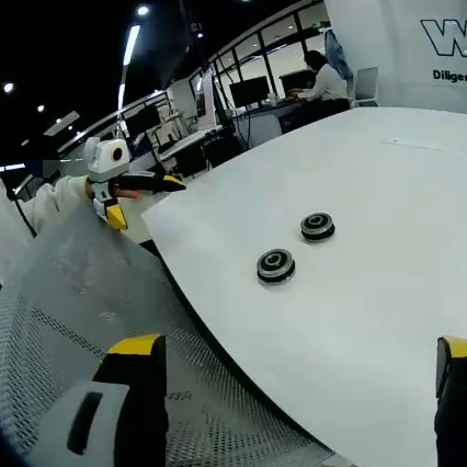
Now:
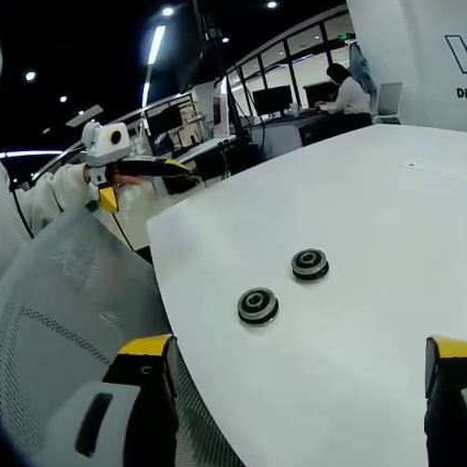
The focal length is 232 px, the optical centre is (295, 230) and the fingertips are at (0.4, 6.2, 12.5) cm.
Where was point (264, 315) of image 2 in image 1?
[282, 273]
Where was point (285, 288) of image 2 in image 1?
[296, 248]
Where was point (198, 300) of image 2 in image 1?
[214, 270]
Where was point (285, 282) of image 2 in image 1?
[296, 242]
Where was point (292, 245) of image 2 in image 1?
[296, 214]
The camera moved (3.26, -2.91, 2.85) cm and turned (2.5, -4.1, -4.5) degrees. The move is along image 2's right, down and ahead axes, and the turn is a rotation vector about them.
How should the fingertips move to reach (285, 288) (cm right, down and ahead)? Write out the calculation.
Match in image 1: (296, 248)
Lens distortion: small
Without the rotation = (296, 248) rotated by (-2.5, 4.1, 4.5) degrees = (311, 259)
Disparity in y = 259 - 288 = -29 px
Pixels from centre = 259 - 230 = 29 px
Depth = (focal length * move down - pixels from centre * move ahead) / disparity = (232 * (-2.91) - 29 * 2.85) / (-29) = (-675.12 - 82.65) / (-29) = -757.77 / (-29) = 26.1 cm
Right of the camera ~ -1.2 cm
Down from the camera ~ 6.7 cm
From the fingertips = (right, down, depth) - fingertips = (-1.2, 6.7, 26.1) - (0.4, 6.2, 12.5) = (-1.6, 0.5, 13.6) cm
Would closing now pinch that exact spot? no
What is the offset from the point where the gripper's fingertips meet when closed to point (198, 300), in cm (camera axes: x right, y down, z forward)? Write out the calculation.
Match in image 1: (214, 270)
Lens distortion: too large to triangulate
Depth ~ 27.3 cm
Right of the camera ~ -12.6 cm
Down from the camera ~ 9.1 cm
From the fingertips = (right, down, depth) - fingertips = (-12.6, 9.1, 27.3) - (0.4, 6.2, 12.5) = (-13.0, 2.9, 14.8) cm
Would closing now pinch that exact spot? no
